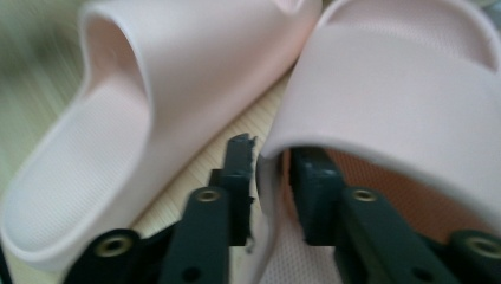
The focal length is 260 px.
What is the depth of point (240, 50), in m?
0.145
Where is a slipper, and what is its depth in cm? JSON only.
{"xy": [184, 57], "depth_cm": 12.6}
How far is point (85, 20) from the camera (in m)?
0.136
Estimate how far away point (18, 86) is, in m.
0.249
